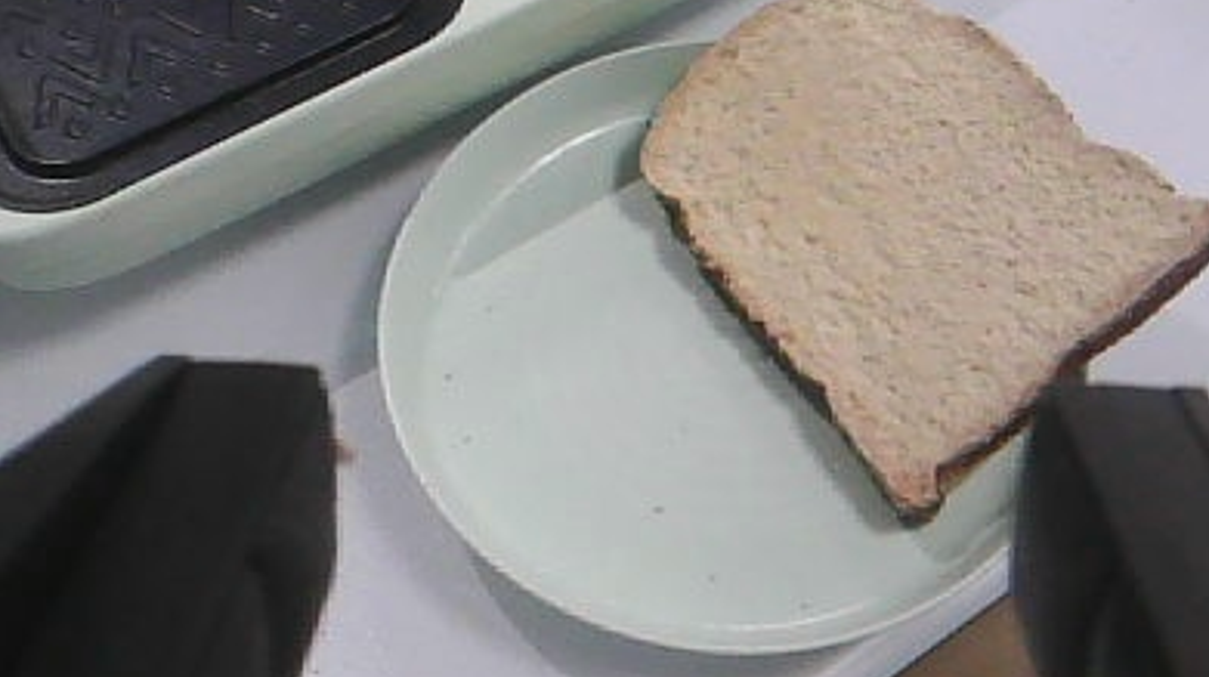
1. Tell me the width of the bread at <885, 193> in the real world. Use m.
0.133 meters
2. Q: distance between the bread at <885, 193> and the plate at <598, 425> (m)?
0.098 meters
